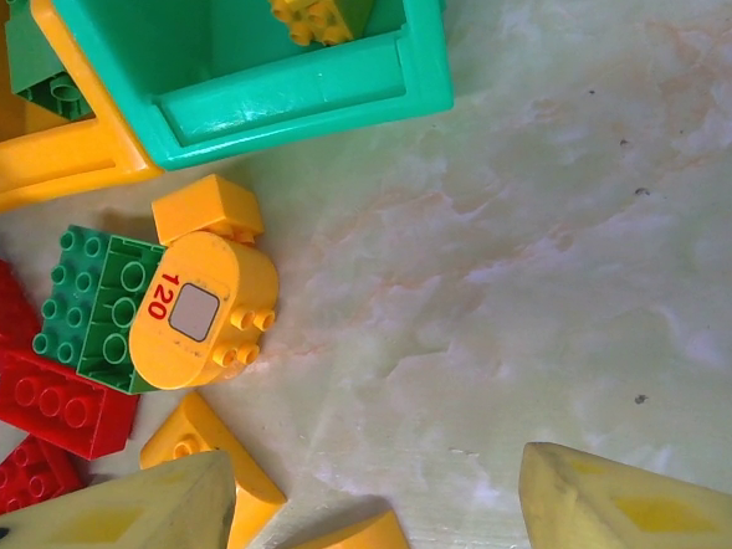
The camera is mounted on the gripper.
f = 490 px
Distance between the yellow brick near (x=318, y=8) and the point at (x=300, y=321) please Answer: 123 mm
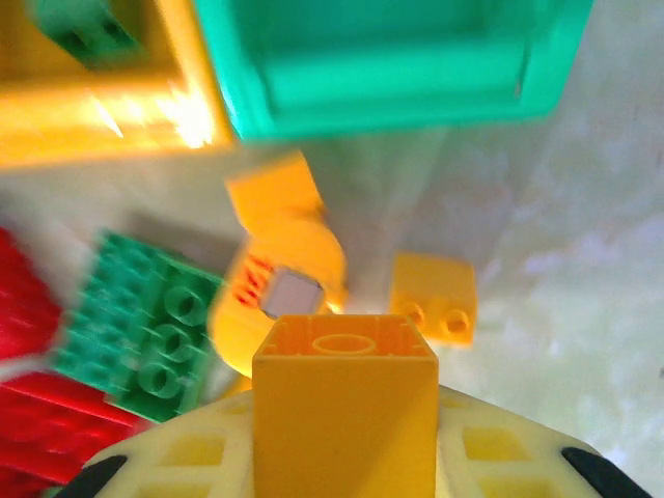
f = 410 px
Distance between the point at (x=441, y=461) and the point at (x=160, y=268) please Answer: 139 mm
